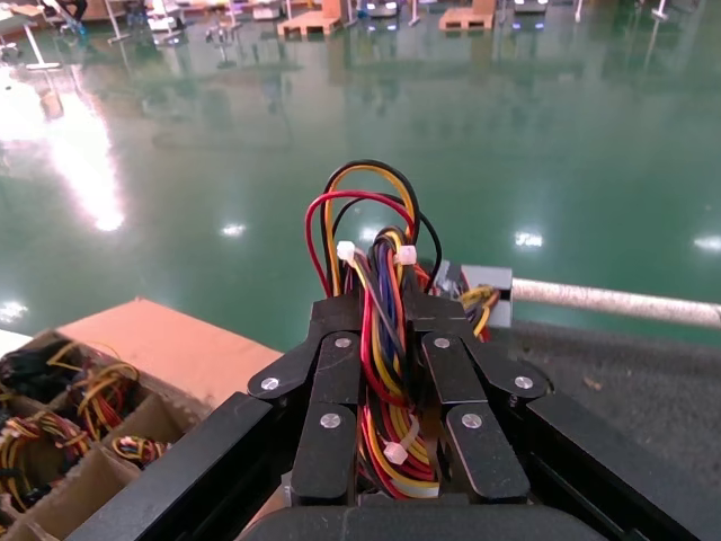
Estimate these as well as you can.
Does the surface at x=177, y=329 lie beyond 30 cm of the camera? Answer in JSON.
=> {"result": true}
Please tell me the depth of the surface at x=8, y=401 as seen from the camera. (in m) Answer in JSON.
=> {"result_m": 0.535}
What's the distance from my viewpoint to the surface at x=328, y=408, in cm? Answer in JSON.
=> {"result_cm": 9.3}
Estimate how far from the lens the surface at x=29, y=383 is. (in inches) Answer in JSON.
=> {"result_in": 21.0}
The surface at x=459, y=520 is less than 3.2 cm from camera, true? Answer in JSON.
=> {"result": false}
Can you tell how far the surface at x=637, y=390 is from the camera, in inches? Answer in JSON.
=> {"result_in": 21.3}
